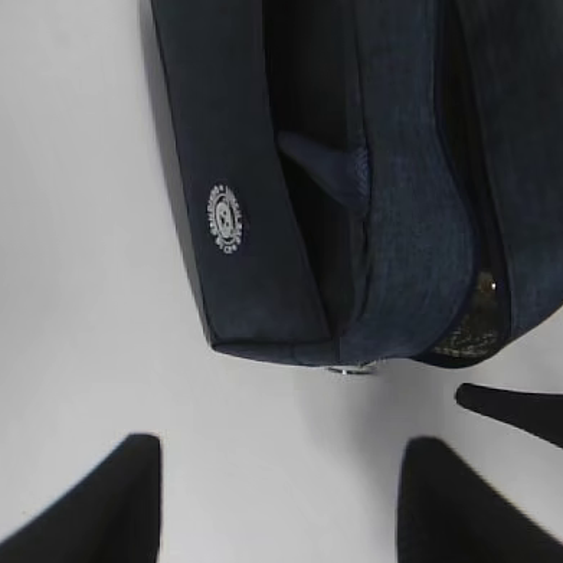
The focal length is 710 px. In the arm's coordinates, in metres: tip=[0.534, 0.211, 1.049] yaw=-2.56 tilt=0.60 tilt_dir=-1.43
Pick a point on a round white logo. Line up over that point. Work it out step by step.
Round white logo: pixel (223, 210)
Where the gripper would land: (131, 454)
Gap right in the image ≈ 0.026 m
Gap up in the image ≈ 0.109 m
Image right, in the arm's axes = (cos(yaw), sin(yaw)) = (cos(-2.56), sin(-2.56)) = (-0.836, -0.549)
Image up, in the arm's axes = (-sin(yaw), cos(yaw)) = (0.549, -0.836)
Move = gap right · image right + gap up · image up = 0.026 · (-0.836, -0.549) + 0.109 · (0.549, -0.836) = (0.038, -0.105) m
Target = tip + move = (0.534, 0.211) + (0.038, -0.105) = (0.572, 0.106) m
Distance to move = √(0.038² + (-0.105)²) = 0.112 m
Lined up already (within 0.02 m)? 0.112 ≥ 0.02, so no
